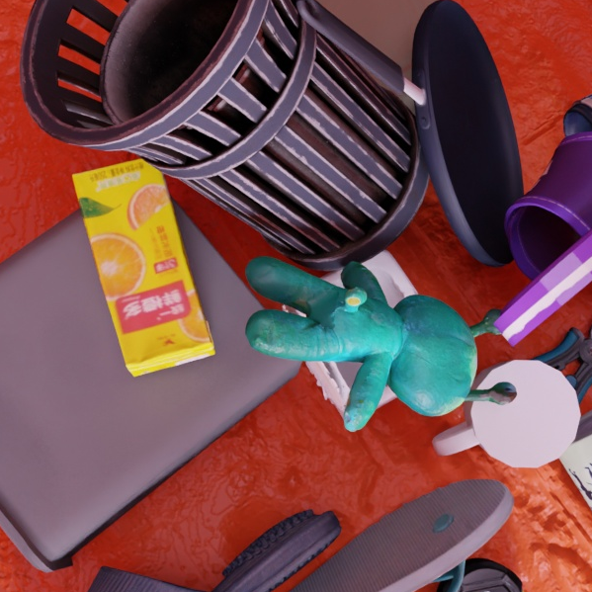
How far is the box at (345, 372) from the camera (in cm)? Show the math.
Endpoints: (334, 271), (388, 403)
Actual size ≈ 10.3 cm
Size in pixels = √((388 − 334)² + (403 − 271)²) = 143 px
Focal length ≈ 910 px
Depth = focal length × actual size ÷ size in pixels = 910 × 10.3 ÷ 143 = 65.5 cm
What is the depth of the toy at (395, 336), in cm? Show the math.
Endpoints: (249, 319), (497, 332)
Actual size ≈ 15.9 cm
Size in pixels = √((497 − 249)² + (332 − 319)²) = 248 px
Depth = focal length × actual size ÷ size in pixels = 910 × 15.9 ÷ 248 = 58.3 cm
